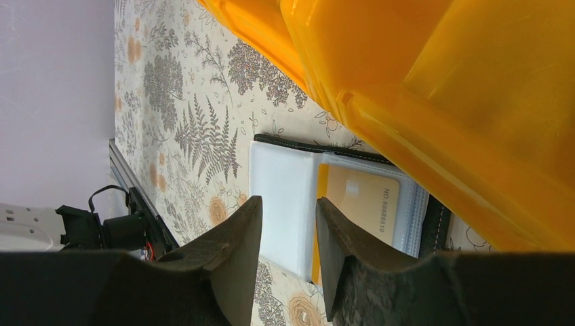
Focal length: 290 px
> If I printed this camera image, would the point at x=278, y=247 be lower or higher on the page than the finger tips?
lower
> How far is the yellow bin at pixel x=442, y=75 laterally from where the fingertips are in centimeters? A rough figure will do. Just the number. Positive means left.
-7
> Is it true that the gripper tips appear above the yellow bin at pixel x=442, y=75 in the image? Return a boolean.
false
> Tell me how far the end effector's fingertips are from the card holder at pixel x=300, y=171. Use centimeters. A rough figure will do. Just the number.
5
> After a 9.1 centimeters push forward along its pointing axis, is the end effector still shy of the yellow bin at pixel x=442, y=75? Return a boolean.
false
